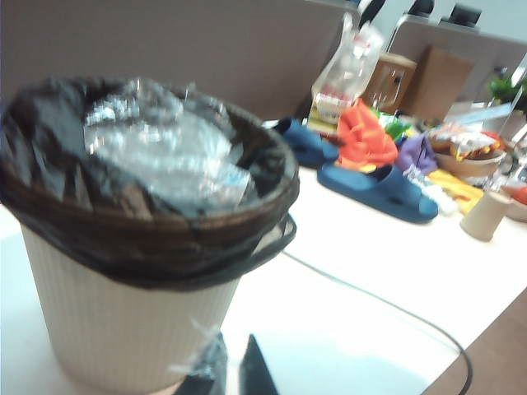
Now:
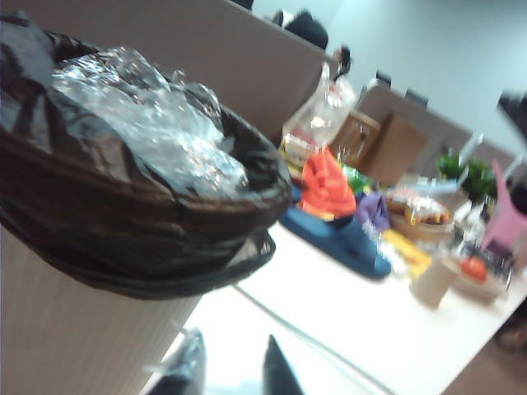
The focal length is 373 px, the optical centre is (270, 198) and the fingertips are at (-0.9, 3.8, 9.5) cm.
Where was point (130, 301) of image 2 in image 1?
[177, 294]
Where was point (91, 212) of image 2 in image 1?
[130, 245]
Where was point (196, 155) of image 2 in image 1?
[205, 177]
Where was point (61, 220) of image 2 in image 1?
[110, 254]
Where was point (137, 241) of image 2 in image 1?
[168, 257]
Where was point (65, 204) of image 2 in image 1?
[110, 242]
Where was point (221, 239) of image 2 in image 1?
[234, 244]
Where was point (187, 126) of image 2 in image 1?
[198, 146]
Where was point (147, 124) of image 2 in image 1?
[164, 154]
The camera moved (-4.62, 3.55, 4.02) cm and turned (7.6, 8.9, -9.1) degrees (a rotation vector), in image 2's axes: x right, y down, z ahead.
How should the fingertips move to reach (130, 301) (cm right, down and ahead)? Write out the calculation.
In image 1: (177, 294)
Lens distortion: small
With the camera's turn undone = (177, 294) rotated by (-7.6, -8.9, 9.1) degrees = (87, 333)
Disparity in x = 87 - 130 = -43 px
Pixels from centre = 87 - 270 = -183 px
Depth = (focal length * move right - pixels from centre * move ahead) / disparity = (373 * (-4.62) - (-183) * 4.02) / (-43) = (-1723.26 - (-735.66)) / (-43) = -987.6 / (-43) = 23.0 cm
Right of the camera = (x - centre x) * depth / focal length = (130 - 270) * 23.0 / 373 = -8.6 cm
Down from the camera = (y - centre y) * depth / focal length = (301 - 198) * 23.0 / 373 = 6.4 cm
Offset = (right, down, depth) - fingertips = (-8.6, 6.4, 23.0) - (-0.9, 3.8, 9.5) = (-7.7, 2.6, 13.5) cm
Would closing now pinch that exact spot? no
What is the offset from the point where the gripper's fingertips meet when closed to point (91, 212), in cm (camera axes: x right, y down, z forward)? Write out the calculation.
In image 1: (130, 245)
Lens distortion: small
With the camera's turn undone = (130, 245) rotated by (-7.6, -8.9, 9.1) degrees = (44, 272)
Disparity in y = 272 - 212 = 60 px
Pixels from centre = 272 - 198 = 74 px
Depth = (focal length * move down - pixels from centre * move ahead) / disparity = (373 * 3.55 - 74 * 4.02) / 60 = (1324.15 - 297.48) / 60 = 1026.67 / 60 = 17.1 cm
Right of the camera = (x - centre x) * depth / focal length = (91 - 270) * 17.1 / 373 = -8.2 cm
Down from the camera = (y - centre y) * depth / focal length = (212 - 198) * 17.1 / 373 = 0.6 cm
Offset = (right, down, depth) - fingertips = (-8.2, 0.6, 17.1) - (-0.9, 3.8, 9.5) = (-7.3, -3.2, 7.6) cm
Would closing now pinch that exact spot? no
